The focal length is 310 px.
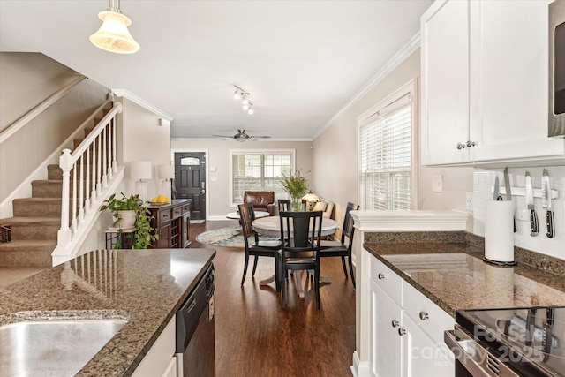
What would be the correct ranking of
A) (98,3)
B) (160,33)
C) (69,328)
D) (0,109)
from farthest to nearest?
(0,109)
(160,33)
(98,3)
(69,328)

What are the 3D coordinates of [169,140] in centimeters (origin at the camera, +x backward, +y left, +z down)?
(-611, 221, -93)

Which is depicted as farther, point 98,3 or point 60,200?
point 60,200

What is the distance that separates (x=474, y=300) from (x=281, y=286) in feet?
8.31

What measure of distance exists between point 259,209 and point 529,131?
729 centimetres

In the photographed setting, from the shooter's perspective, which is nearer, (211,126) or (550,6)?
(550,6)

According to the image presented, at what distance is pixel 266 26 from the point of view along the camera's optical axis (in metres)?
2.46

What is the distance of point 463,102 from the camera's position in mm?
1478

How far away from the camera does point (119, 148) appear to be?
4.36 m

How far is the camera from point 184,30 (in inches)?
99.8

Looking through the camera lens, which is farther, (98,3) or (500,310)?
(98,3)

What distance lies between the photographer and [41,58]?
4156 millimetres

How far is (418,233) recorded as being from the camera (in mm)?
1938

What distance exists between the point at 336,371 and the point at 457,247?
1.11m

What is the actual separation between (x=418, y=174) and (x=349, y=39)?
1298 mm

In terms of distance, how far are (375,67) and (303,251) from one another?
6.77 feet

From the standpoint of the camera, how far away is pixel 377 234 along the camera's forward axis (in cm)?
192

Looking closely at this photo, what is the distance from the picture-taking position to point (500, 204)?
1497 mm

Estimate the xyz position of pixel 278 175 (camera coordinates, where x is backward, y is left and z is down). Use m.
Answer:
(-9.35, 0.12, -0.39)

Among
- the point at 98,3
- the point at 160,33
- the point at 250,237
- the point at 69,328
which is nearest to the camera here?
the point at 69,328

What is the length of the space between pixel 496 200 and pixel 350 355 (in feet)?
4.69

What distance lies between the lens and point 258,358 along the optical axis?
7.26 ft

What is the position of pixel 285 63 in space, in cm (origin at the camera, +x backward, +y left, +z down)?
(-323, -3, -129)
